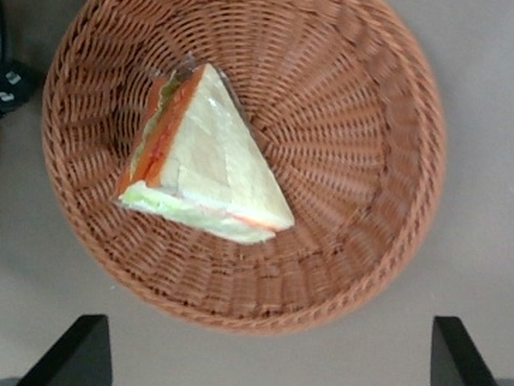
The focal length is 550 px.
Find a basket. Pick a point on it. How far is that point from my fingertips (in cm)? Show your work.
Where the fingertips would meet: at (275, 324), depth ≈ 16.3 cm
Basket: at (376, 43), depth ≈ 38.1 cm
Ahead = object depth - fingertip depth = 38.1 - 16.3 = 21.8 cm
Right of the fingertips ≈ 5.4 cm
Down from the fingertips ≈ -12.6 cm
Distance = √(ahead² + right² + down²) = √(21.8² + 5.4² + (-12.6)²) = 25.8 cm
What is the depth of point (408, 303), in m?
0.476
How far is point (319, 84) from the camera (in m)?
0.416
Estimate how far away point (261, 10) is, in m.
0.408
